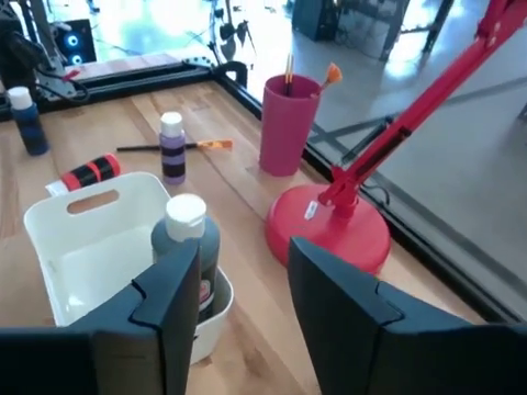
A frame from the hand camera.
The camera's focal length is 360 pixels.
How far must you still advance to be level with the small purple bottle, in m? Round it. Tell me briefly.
Approx. 0.36m.

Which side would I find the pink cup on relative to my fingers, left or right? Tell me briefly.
Should be right.

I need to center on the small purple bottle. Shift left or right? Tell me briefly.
Should be left.

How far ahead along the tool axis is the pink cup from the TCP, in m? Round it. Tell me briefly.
Approximately 0.37m.

